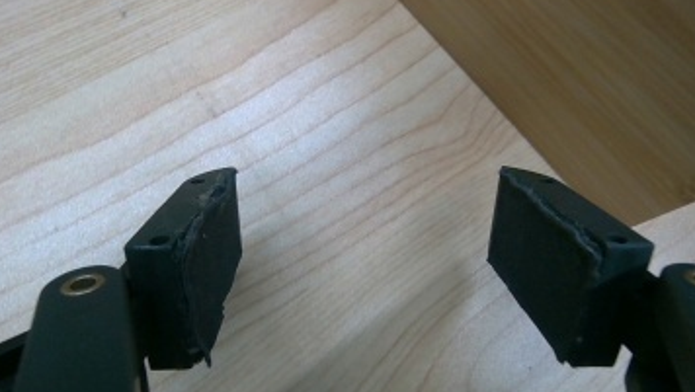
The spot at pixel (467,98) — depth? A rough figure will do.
0.13 meters
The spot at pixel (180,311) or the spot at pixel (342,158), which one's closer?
the spot at pixel (180,311)
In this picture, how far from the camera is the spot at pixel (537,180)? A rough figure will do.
0.09 meters
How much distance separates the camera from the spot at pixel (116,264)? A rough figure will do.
0.10 meters
